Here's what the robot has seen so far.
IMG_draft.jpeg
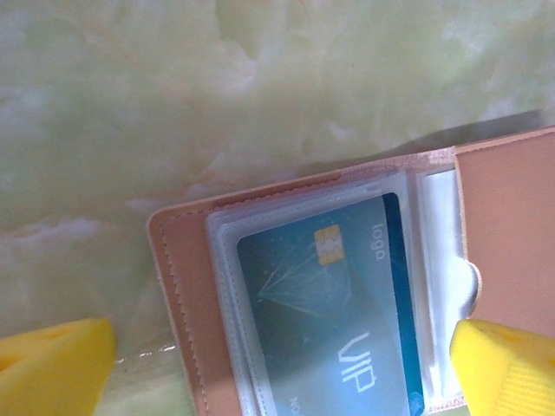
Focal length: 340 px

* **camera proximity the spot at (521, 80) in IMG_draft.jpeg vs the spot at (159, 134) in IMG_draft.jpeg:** spot at (159, 134) in IMG_draft.jpeg
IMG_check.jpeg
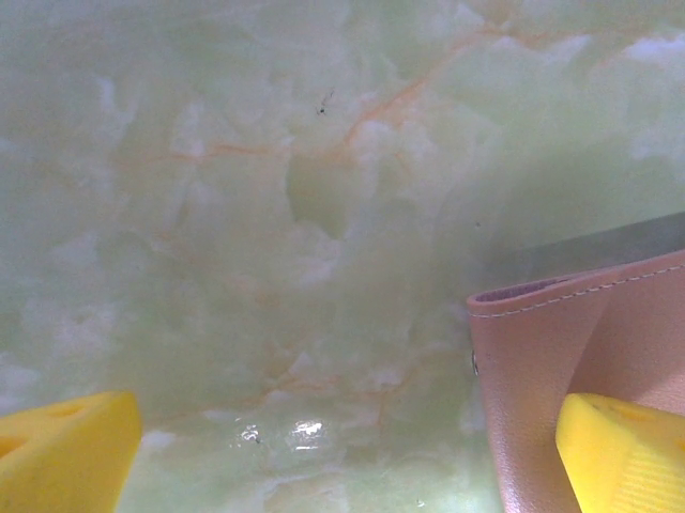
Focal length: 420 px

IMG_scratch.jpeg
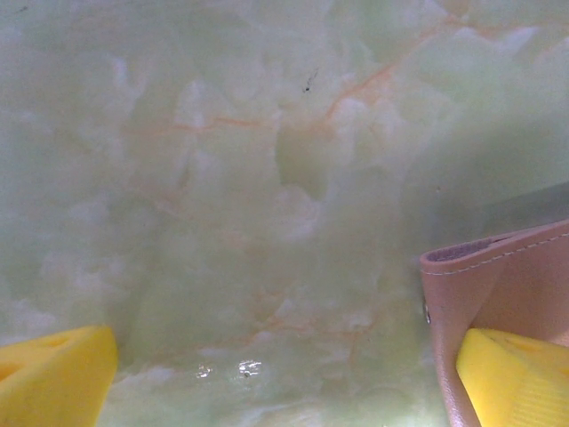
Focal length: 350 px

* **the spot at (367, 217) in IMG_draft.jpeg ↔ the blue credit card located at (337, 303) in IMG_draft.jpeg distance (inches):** 1.1
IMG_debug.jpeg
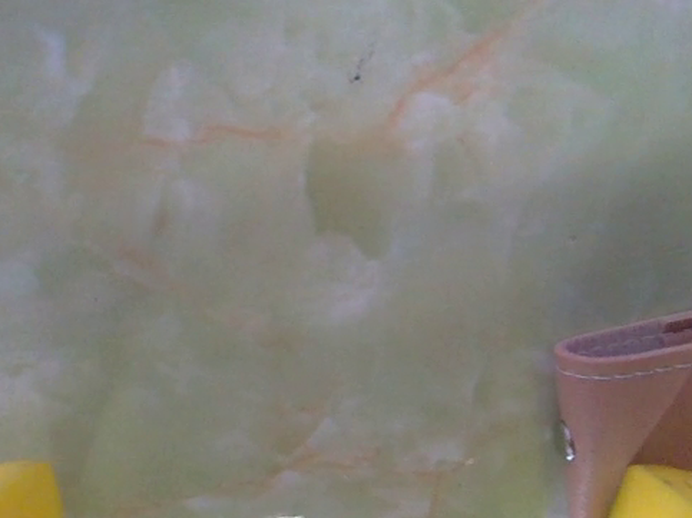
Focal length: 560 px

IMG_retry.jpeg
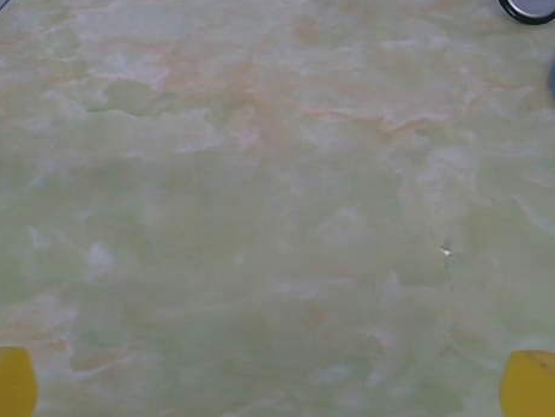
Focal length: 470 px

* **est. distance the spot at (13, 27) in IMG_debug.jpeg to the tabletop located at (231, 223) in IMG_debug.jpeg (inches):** 1.8
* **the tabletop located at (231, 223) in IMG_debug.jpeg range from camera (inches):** 3.6
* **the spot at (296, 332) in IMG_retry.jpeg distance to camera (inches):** 6.6
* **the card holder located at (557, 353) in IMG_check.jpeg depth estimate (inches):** 3.5
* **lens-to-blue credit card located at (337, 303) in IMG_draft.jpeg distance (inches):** 4.3
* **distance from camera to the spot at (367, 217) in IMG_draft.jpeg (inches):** 4.2
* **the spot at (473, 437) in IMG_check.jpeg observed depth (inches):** 4.1
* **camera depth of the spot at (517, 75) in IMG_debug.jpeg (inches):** 3.6
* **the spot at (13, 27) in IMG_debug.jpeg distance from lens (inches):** 3.4
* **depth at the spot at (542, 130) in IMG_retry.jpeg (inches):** 9.1
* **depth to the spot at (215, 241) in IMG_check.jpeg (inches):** 3.8
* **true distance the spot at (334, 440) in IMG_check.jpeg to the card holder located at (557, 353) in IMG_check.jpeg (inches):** 2.2
